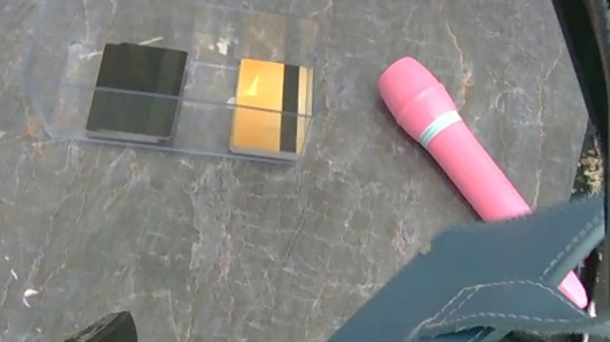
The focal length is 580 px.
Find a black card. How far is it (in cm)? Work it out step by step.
Position in the image: (134, 106)
Edges: (97, 87), (178, 101)
Apparent size = √((178 - 97)² + (101 - 87)²) = 82 px
Actual size ≈ 6.3 cm
Distance = focal length × actual size / apparent size = 580 × 6.3 / 82 = 44.6 cm
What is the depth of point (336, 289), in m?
0.414
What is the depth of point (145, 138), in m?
0.428
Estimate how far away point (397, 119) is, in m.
0.469
